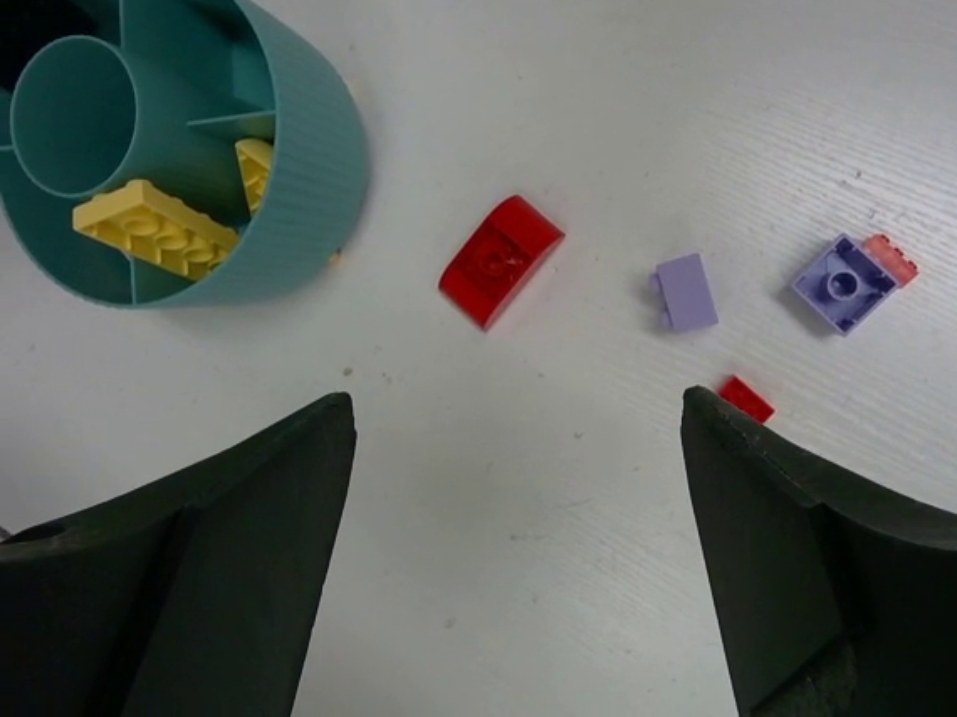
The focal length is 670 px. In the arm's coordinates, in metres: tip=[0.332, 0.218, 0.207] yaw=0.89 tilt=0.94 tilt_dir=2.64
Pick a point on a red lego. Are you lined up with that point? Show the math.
Red lego: at (512, 242)
Going straight down, the gripper lands at: (618, 373)
Offset right in the image ~ -0.045 m
Offset up in the image ~ 0.062 m
Image right, in the arm's axes = (cos(yaw), sin(yaw)) = (cos(0.89), sin(0.89)) = (0.629, 0.777)
Image up, in the arm's axes = (-sin(yaw), cos(yaw)) = (-0.777, 0.629)
Move = offset right * image right + offset up * image up = -0.045 * (0.629, 0.777) + 0.062 * (-0.777, 0.629) = (-0.076, 0.004) m
Goal = tip + move = (0.332, 0.218) + (-0.076, 0.004) = (0.256, 0.222) m
Distance to move = sqrt((-0.076)**2 + 0.004**2) = 0.076 m
Lined up (within 0.02 m)? 0.076 >= 0.02, so no
